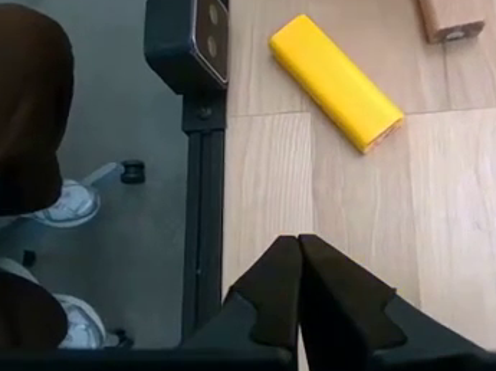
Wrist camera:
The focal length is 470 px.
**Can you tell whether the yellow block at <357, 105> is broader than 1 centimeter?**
yes

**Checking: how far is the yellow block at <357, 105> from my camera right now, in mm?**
216

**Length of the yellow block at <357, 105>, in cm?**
7.4

